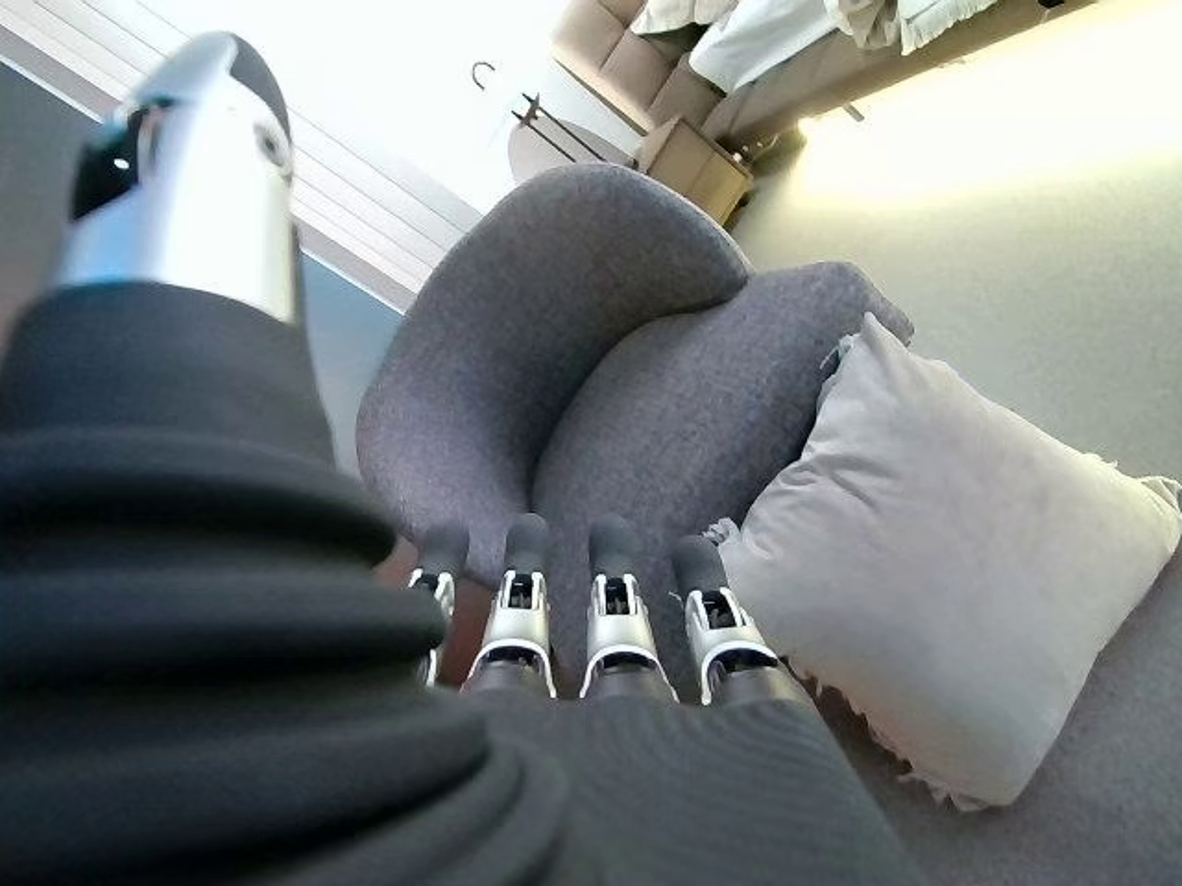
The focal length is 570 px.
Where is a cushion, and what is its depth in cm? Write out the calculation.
Location: (952, 563)
Edges: (844, 695), (1020, 418)
Apparent size = √((1020 - 844)² + (695 - 418)²) = 328 px
Physical size ≈ 35.7 cm
Distance from the camera = focal length · physical size / apparent size = 570 · 35.7 / 328 = 62.0 cm
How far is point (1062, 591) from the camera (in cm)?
57.4
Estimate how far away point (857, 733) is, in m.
0.794
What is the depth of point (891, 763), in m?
0.743
